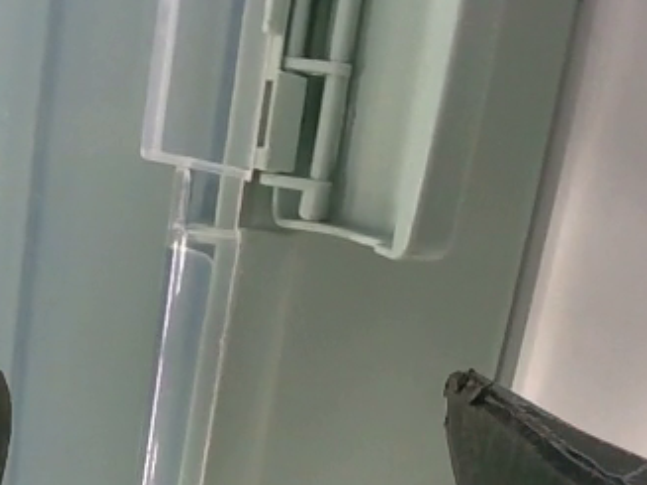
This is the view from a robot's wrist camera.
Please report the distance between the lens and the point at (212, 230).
around 16.9 cm
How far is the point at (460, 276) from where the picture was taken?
around 21.4 cm
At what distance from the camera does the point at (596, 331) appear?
around 22.1 cm
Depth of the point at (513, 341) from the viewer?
around 23.8 cm
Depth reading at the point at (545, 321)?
around 23.5 cm
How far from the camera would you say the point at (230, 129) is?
around 16.3 cm
